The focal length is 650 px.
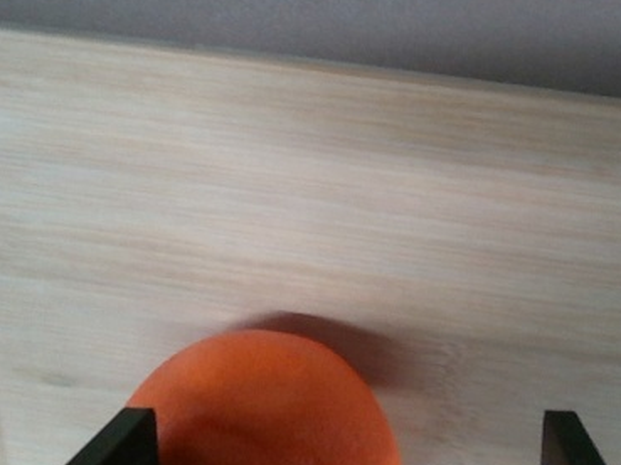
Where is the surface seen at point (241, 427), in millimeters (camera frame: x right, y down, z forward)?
(-15, 44, 155)

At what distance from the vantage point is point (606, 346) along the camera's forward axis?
6.98 inches

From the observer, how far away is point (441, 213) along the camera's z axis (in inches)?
6.87

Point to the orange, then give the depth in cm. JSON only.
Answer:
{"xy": [263, 464], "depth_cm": 15.2}

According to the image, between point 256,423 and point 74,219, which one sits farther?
point 74,219

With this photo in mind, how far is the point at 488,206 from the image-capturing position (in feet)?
0.561

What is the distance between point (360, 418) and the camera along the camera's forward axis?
16.4 centimetres

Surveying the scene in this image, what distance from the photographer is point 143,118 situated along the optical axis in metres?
0.184

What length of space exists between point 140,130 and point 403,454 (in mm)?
124

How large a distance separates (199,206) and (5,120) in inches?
2.34

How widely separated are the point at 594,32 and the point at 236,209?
0.109 metres

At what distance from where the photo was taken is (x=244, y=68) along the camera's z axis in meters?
0.173

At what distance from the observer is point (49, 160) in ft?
0.638

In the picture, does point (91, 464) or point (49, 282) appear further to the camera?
point (49, 282)

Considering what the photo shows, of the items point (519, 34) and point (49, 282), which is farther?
point (49, 282)

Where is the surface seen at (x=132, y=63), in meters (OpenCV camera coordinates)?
(-0.047, -0.045, 0.179)

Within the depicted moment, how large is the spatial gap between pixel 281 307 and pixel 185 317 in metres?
0.030

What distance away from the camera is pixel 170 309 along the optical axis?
0.666 feet
